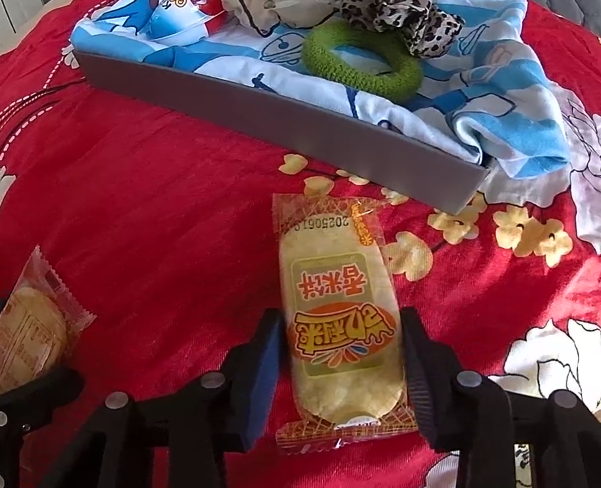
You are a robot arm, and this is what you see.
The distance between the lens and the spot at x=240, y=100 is 0.15 m.
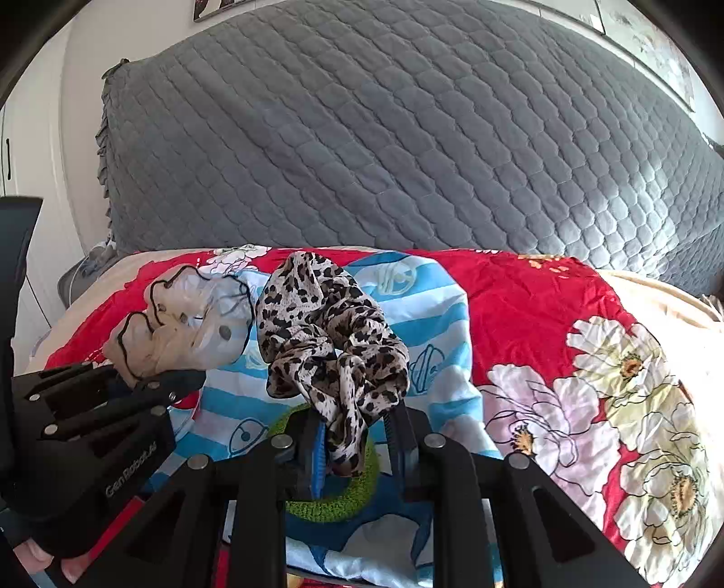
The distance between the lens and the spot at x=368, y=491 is 0.13 m.
